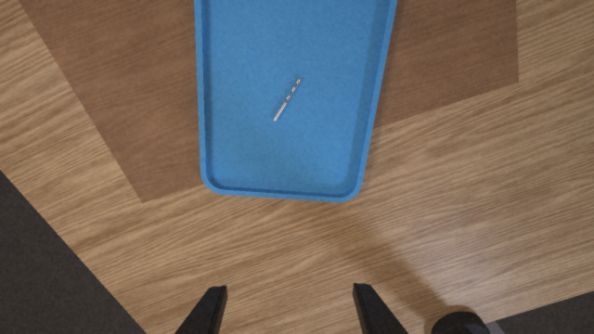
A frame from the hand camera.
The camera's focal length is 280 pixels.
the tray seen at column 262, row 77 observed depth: 12.8 inches
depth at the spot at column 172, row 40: 12.2 inches
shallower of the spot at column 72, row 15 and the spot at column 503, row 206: the spot at column 72, row 15
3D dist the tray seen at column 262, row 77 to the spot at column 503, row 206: 14.9 inches
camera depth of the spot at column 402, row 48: 12.6 inches
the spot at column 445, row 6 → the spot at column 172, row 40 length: 11.8 inches
